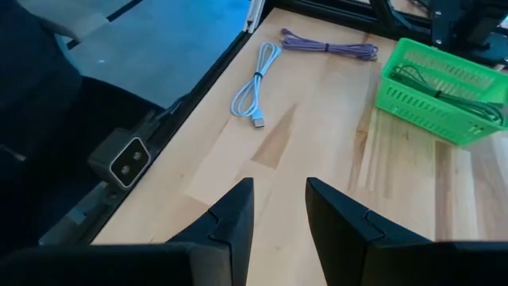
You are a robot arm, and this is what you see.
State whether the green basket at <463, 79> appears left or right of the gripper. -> Right.
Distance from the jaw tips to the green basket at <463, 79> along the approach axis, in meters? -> 0.282 m.
